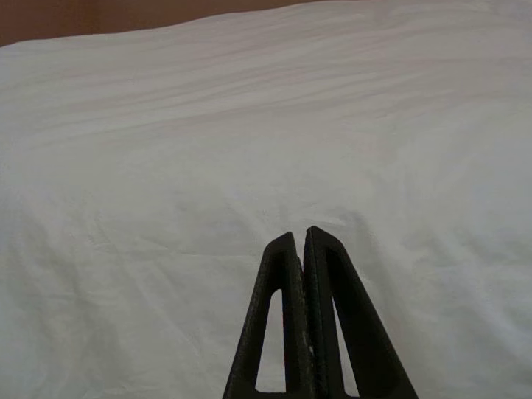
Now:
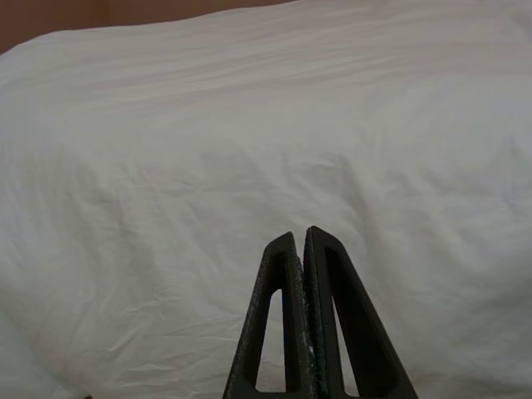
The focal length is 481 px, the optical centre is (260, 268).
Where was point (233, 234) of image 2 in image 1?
[217, 309]
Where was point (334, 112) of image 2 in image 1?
[345, 152]
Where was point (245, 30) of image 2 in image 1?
[237, 40]
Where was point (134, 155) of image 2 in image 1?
[94, 204]
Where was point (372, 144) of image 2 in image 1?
[395, 196]
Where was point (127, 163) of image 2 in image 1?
[85, 215]
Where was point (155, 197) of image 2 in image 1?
[119, 259]
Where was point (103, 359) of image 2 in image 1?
out of view
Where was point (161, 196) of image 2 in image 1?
[127, 258]
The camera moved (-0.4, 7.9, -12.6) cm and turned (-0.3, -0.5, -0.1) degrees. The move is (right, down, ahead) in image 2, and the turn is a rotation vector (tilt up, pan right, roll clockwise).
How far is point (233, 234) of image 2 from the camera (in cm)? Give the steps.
Match in image 1: (217, 309)
Lens distortion: small
Without the rotation = (217, 309) rotated by (0.3, 0.5, 0.1) degrees = (221, 306)
Shift in y = 306 - 234 = 72 px
Pixels from centre = 306 - 268 = 38 px
Depth = (focal length × move down - pixels from centre × move ahead) / shift = (481 × 7.9 - 38 × (-12.6)) / 72 = (3799.9 - (-478.8)) / 72 = 4278.7 / 72 = 59.4 cm
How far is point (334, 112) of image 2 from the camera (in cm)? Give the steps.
Match in image 1: (345, 152)
Lens distortion: small
Without the rotation = (345, 152) rotated by (0.3, 0.5, 0.1) degrees = (350, 149)
Shift in y = 149 - 112 = 37 px
Pixels from centre = 149 - 268 = -119 px
Depth = (focal length × move down - pixels from centre × move ahead) / shift = (481 × 7.9 - (-119) × (-12.6)) / 37 = (3799.9 - 1499.4) / 37 = 2300.5 / 37 = 62.2 cm
